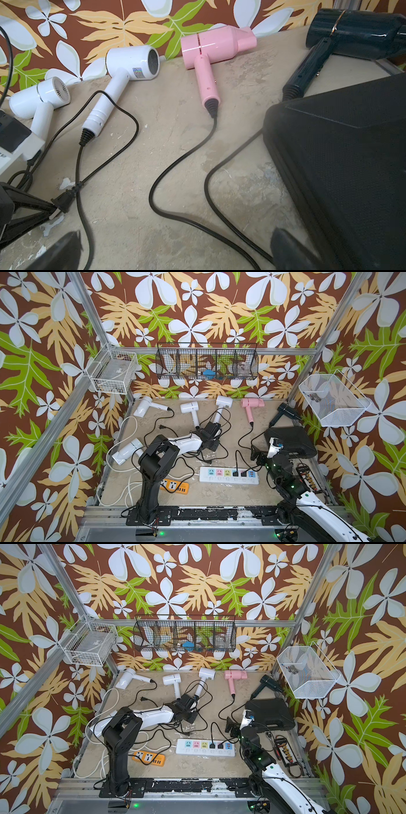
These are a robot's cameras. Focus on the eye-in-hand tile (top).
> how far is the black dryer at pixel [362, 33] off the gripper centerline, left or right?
It comes to 29.9cm to the right.
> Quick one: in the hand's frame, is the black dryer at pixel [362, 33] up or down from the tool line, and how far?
7.9cm up relative to the gripper axis.
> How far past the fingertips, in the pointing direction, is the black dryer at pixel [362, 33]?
About 28.7cm, forward only.
